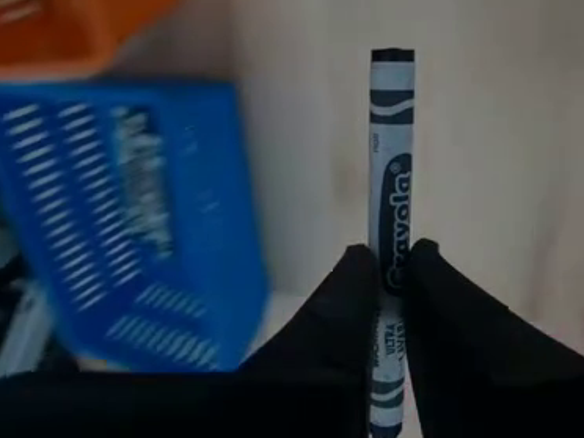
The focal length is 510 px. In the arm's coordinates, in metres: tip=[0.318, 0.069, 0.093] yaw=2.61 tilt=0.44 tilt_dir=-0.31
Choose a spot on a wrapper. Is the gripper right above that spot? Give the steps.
Wrapper: pixel (391, 269)
Where the gripper would land: (477, 124)
Error right in the picture ~ 0.004 m
Error up in the picture ~ 0.006 m (as if seen from straight overhead; perspective puts the point's pixel below the landing spot)
Picture right, in the arm's axes = (cos(yaw), sin(yaw)) = (cos(2.61), sin(2.61)) = (-0.862, 0.507)
Picture up, in the arm's axes = (-sin(yaw), cos(yaw)) = (-0.507, -0.862)
Move = error right * picture right + error up * picture up = 0.004 * (-0.862, 0.507) + 0.006 * (-0.507, -0.862) = (-0.006, -0.003) m
New position = tip + move = (0.318, 0.069) + (-0.006, -0.003) = (0.312, 0.066) m
Length of the move = sqrt((-0.006)**2 + (-0.003)**2) = 0.007 m
Lined up (within 0.02 m)? 0.007 < 0.02, so yes
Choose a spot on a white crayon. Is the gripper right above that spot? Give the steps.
White crayon: pixel (391, 164)
Where the gripper would land: (477, 124)
Error right in the picture ~ 0.001 m
Error up in the picture ~ 0.025 m (as if seen from straight overhead; perspective puts the point's pixel below the landing spot)
Picture right, in the arm's axes = (cos(yaw), sin(yaw)) = (cos(2.61), sin(2.61)) = (-0.862, 0.507)
Picture up, in the arm's axes = (-sin(yaw), cos(yaw)) = (-0.507, -0.862)
Move = error right * picture right + error up * picture up = 0.001 * (-0.862, 0.507) + 0.025 * (-0.507, -0.862) = (-0.014, -0.021) m
New position = tip + move = (0.318, 0.069) + (-0.014, -0.021) = (0.304, 0.048) m
Length of the move = sqrt((-0.014)**2 + (-0.021)**2) = 0.025 m
Lined up (within 0.02 m)? 0.025 >= 0.02, so no
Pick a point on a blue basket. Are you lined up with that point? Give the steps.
Blue basket: pixel (113, 209)
Where the gripper would land: (477, 124)
Error right in the picture ~ -0.190 m
Error up in the picture ~ -0.077 m
Picture right, in the arm's axes = (cos(yaw), sin(yaw)) = (cos(2.61), sin(2.61)) = (-0.862, 0.507)
Picture up, in the arm's axes = (-sin(yaw), cos(yaw)) = (-0.507, -0.862)
Move = error right * picture right + error up * picture up = -0.190 * (-0.862, 0.507) + (-0.077) * (-0.507, -0.862) = (0.203, -0.030) m
New position = tip + move = (0.318, 0.069) + (0.203, -0.030) = (0.521, 0.039) m
Length of the move = sqrt(0.203**2 + (-0.030)**2) = 0.205 m
Lined up (within 0.02 m)? 0.205 >= 0.02, so no
